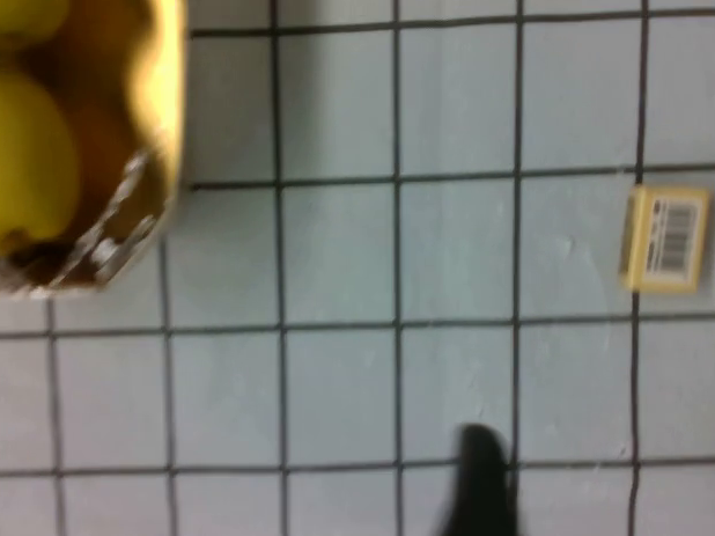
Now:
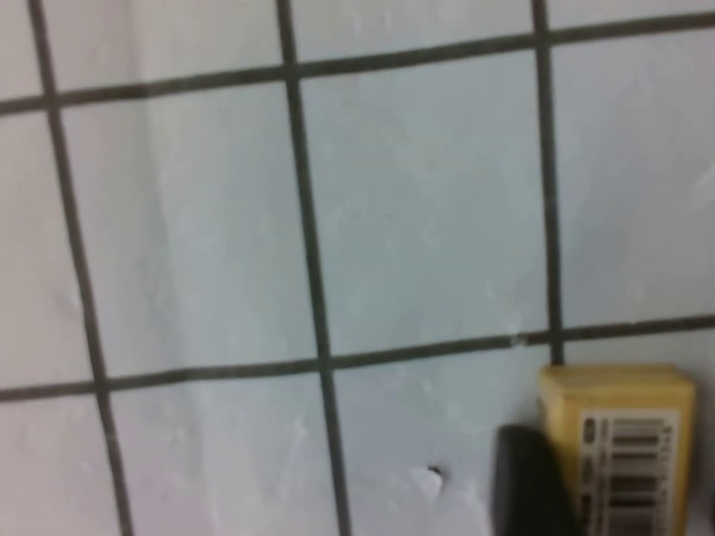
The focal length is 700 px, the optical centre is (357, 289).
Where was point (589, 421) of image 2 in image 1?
[657, 203]
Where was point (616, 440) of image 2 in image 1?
[669, 214]
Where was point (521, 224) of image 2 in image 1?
[627, 107]
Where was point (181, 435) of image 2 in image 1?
[435, 209]
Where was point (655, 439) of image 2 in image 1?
[688, 214]
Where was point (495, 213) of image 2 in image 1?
[615, 101]
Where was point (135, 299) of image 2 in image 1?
[422, 132]
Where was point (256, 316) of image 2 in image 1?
[484, 147]
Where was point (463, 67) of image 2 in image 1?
[606, 24]
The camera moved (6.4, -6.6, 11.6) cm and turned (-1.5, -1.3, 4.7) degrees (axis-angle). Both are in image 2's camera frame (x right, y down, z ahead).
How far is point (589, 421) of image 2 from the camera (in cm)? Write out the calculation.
In image 1: (657, 203)
Lens distortion: small
With the camera's turn undone = (657, 203) rotated by (1.5, 1.3, -4.7) degrees = (668, 158)
Parallax in y = 158 − 421 = -263 px
Pixels from centre = 158 − 289 = -131 px
Depth = (focal length × move down − pixels from centre × move ahead) ÷ parallax = (700 × (-6.6) − (-131) × 11.6) ÷ (-263) = (-4620 − (-1519.6)) ÷ (-263) = -3100.4 ÷ (-263) = 11.8 cm
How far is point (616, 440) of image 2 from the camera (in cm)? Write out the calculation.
In image 1: (669, 214)
Lens distortion: small
With the camera's turn undone = (669, 214) rotated by (1.5, 1.3, -4.7) degrees = (681, 168)
Parallax in y = 168 − 440 = -272 px
Pixels from centre = 168 − 289 = -121 px
Depth = (focal length × move down − pixels from centre × move ahead) ÷ parallax = (700 × (-6.6) − (-121) × 11.6) ÷ (-272) = (-4620 − (-1403.6)) ÷ (-272) = -3216.4 ÷ (-272) = 11.8 cm
